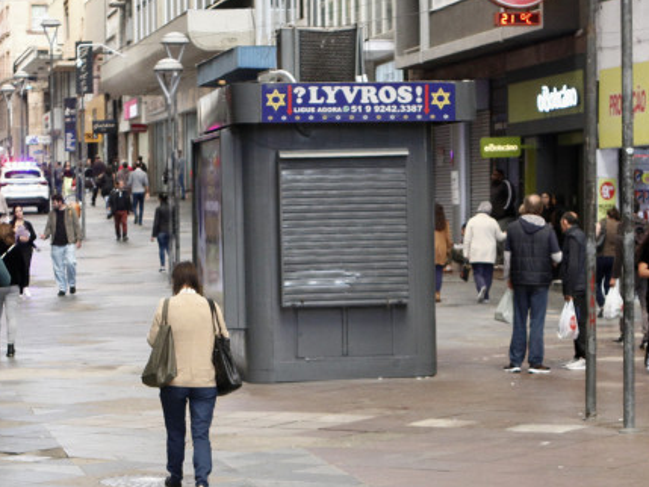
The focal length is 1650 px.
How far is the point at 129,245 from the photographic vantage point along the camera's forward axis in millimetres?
43457

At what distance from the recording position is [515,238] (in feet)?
61.2

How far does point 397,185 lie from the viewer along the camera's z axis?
17.9 m

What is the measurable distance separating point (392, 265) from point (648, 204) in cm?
1181

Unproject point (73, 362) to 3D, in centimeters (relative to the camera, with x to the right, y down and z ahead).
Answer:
(-310, 146, 2021)

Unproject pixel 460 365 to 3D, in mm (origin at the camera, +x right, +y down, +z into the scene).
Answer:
(1608, 1441, 19600)

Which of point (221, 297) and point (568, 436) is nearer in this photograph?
point (568, 436)

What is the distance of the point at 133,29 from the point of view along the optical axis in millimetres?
76311

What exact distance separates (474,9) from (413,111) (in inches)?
661

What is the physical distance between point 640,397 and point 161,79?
24209 millimetres

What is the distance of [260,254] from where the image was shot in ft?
57.6

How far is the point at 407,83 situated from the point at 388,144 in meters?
0.68

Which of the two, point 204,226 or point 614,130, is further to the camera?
point 614,130

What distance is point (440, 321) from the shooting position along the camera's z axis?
25.4 m

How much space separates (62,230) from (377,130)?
12595 mm

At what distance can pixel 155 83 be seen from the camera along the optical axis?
6878 centimetres

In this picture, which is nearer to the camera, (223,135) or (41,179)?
(223,135)

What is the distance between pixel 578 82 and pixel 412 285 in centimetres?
1352

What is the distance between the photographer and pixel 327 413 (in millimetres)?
15614

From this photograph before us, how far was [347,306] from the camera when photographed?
17.8 metres

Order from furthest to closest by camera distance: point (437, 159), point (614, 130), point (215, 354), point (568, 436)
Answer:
1. point (437, 159)
2. point (614, 130)
3. point (568, 436)
4. point (215, 354)

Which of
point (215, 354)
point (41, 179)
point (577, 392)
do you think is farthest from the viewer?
point (41, 179)

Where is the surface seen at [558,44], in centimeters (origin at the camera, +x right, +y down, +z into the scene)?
(441, -374, 3155)
